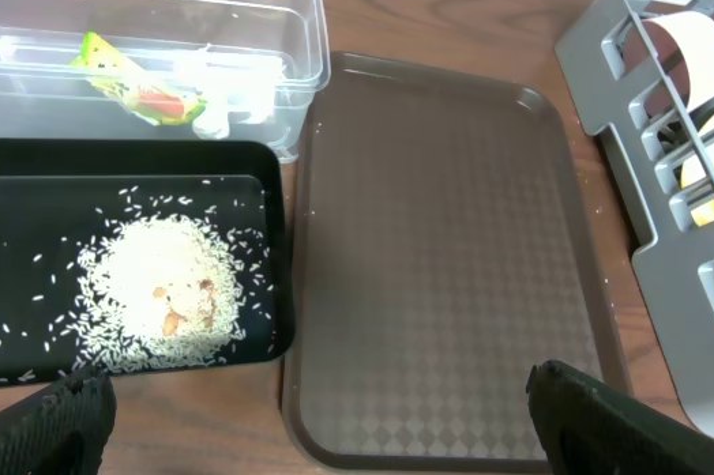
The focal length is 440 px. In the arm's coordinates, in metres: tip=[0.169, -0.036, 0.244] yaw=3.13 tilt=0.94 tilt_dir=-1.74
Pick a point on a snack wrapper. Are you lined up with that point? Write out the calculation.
Snack wrapper: pixel (124, 79)
Where the gripper would land if lowered straight down: (241, 432)
Error right in the picture ≈ -0.109 m
Error up in the picture ≈ 0.228 m
Picture right, in the arm's axes = (cos(yaw), sin(yaw)) = (cos(3.13), sin(3.13)) = (-1.000, 0.012)
Picture up, in the arm's axes = (-sin(yaw), cos(yaw)) = (-0.012, -1.000)
Move = error right × picture right + error up × picture up = -0.109 × (-1.000, 0.012) + 0.228 × (-0.012, -1.000) = (0.106, -0.229) m
New position = tip + move = (0.169, -0.036) + (0.106, -0.229) = (0.275, -0.265) m
Distance to move = √(0.106² + (-0.229)²) = 0.252 m
Lined up (within 0.02 m)? 0.252 ≥ 0.02, so no
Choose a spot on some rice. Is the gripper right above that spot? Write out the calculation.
Rice: pixel (158, 305)
Where the gripper would land if lowered straight down: (241, 432)
Error right in the picture ≈ -0.071 m
Error up in the picture ≈ 0.088 m
Picture right, in the arm's axes = (cos(yaw), sin(yaw)) = (cos(3.13), sin(3.13)) = (-1.000, 0.012)
Picture up, in the arm's axes = (-sin(yaw), cos(yaw)) = (-0.012, -1.000)
Move = error right × picture right + error up × picture up = -0.071 × (-1.000, 0.012) + 0.088 × (-0.012, -1.000) = (0.070, -0.089) m
New position = tip + move = (0.169, -0.036) + (0.070, -0.089) = (0.239, -0.125) m
Distance to move = √(0.070² + (-0.089)²) = 0.113 m
Lined up (within 0.02 m)? 0.113 ≥ 0.02, so no
